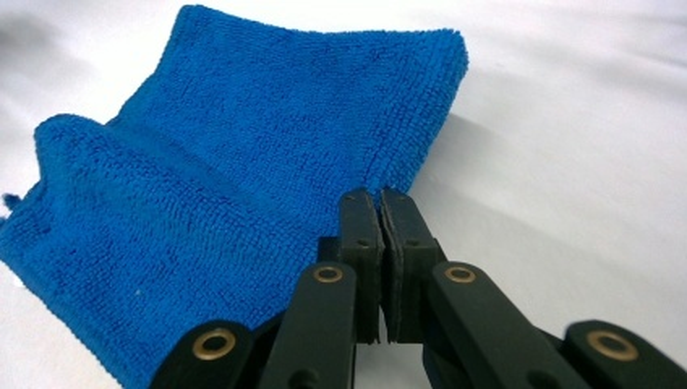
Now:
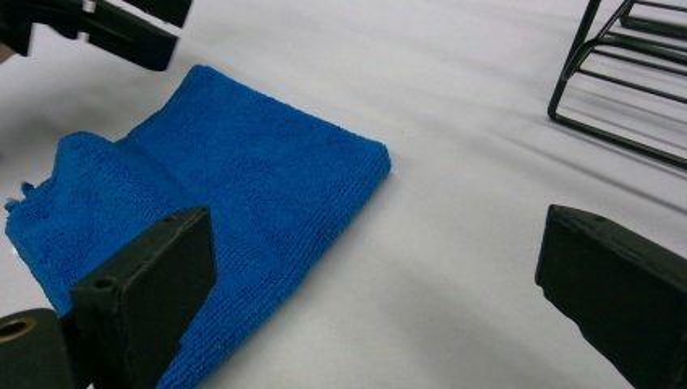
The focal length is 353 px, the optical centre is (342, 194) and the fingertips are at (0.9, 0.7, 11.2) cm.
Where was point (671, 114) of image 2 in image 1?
out of view
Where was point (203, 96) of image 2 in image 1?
[203, 46]
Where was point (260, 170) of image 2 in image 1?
[305, 129]
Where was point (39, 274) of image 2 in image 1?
[59, 310]
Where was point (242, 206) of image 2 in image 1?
[294, 179]
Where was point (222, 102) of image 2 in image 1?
[231, 50]
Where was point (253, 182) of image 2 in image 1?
[301, 145]
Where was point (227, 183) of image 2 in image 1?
[267, 153]
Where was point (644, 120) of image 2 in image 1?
out of view
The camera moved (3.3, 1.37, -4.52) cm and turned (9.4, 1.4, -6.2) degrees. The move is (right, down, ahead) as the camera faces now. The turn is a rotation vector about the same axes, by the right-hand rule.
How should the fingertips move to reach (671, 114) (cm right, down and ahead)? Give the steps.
In image 1: out of view, so can't triangulate
Estimated depth ≈ 18.5 cm
Right of the camera ≈ 17.4 cm
Down from the camera ≈ -4.2 cm
Offset = (right, down, depth) - fingertips = (17.4, -4.2, 18.5) - (0.9, 0.7, 11.2) = (16.5, -4.9, 7.3) cm
Between the fingers? no
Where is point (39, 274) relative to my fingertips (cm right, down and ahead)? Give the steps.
In image 1: (59, 310)
Lens distortion: small
With the camera's turn undone = (59, 310) rotated by (-9.4, -1.4, 6.2) degrees = (10, 346)
Disparity in y = 346 - 274 = 72 px
Pixels from centre = 346 - 194 = 152 px
Depth = (focal length · move down - pixels from centre · move ahead) / disparity = (353 · 1.37 - 152 · (-4.52)) / 72 = (483.61 - (-687.04)) / 72 = 1170.65 / 72 = 16.3 cm
Right of the camera ≈ -14.2 cm
Down from the camera ≈ 3.7 cm
Offset = (right, down, depth) - fingertips = (-14.2, 3.7, 16.3) - (0.9, 0.7, 11.2) = (-15.1, 3.0, 5.1) cm
Between the fingers? no
